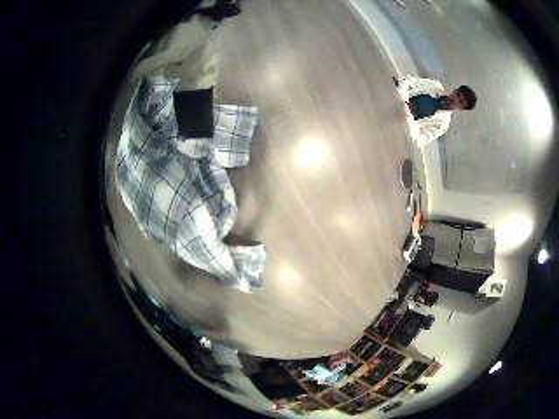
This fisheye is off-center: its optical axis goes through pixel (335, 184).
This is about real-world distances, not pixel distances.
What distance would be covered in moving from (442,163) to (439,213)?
0.882 m

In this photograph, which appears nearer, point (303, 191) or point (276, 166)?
point (276, 166)

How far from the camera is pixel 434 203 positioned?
178.2cm

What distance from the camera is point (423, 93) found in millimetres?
814

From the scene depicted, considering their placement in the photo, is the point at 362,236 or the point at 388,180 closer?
the point at 362,236

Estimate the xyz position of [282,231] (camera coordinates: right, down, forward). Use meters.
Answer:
(-0.104, 0.091, 0.237)

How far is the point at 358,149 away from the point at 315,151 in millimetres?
151

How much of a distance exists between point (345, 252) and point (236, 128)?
1.268 feet

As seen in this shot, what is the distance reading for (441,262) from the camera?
1.254 meters

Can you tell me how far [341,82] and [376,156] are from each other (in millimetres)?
264

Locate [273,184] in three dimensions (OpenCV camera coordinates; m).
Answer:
(-0.114, -0.001, 0.227)

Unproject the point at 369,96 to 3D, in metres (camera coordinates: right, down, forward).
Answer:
(0.126, -0.325, 0.421)

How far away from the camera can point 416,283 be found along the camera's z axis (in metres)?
1.623

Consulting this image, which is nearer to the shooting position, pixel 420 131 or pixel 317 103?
pixel 317 103

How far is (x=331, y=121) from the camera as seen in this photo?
309 millimetres

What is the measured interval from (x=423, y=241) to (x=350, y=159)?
1.710 metres

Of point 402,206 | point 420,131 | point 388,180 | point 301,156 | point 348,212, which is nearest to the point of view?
point 301,156

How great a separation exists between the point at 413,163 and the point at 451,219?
1.811 metres

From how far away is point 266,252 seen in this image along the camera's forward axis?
0.705 ft

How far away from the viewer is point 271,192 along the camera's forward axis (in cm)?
22.5

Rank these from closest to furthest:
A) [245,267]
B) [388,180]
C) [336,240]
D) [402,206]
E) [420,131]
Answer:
[245,267] < [336,240] < [388,180] < [402,206] < [420,131]

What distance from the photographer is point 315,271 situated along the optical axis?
0.285 meters

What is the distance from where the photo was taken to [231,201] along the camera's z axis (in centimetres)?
16.4
